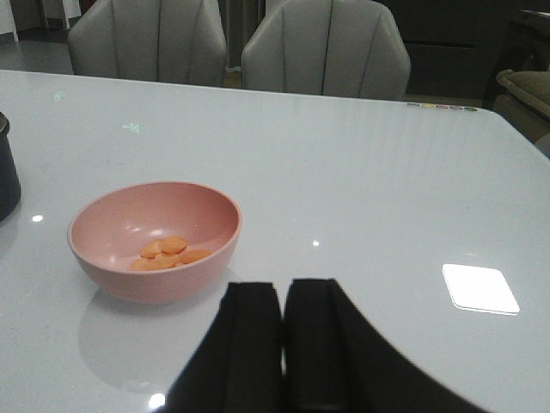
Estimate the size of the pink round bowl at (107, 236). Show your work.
True span ≈ 12.5 cm
Edge pixels: (69, 242), (236, 242)
Span in the image = 236 − 69 = 167 px
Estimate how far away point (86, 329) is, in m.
0.317
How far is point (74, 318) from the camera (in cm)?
32.4
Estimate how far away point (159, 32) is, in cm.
135.7
